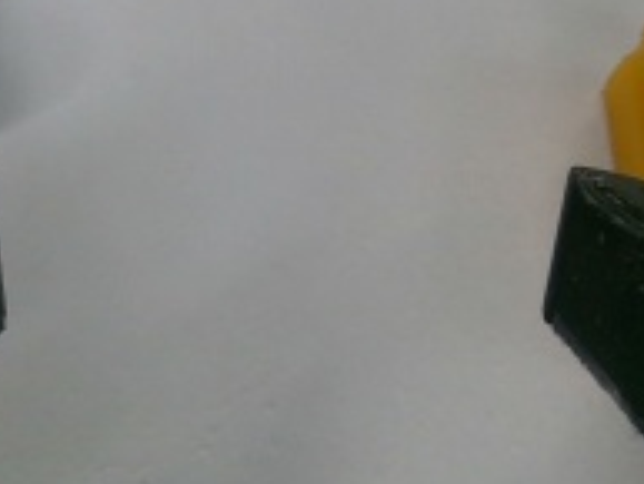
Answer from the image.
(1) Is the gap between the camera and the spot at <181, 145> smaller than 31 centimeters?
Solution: yes
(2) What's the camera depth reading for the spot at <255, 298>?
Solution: 19.9 centimeters
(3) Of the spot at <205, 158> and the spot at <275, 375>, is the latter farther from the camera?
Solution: no
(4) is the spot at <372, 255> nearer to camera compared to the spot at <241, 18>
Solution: yes
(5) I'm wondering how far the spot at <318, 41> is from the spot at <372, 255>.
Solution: 8.4 centimeters
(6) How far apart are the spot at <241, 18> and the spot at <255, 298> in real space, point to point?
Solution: 10.8 centimeters
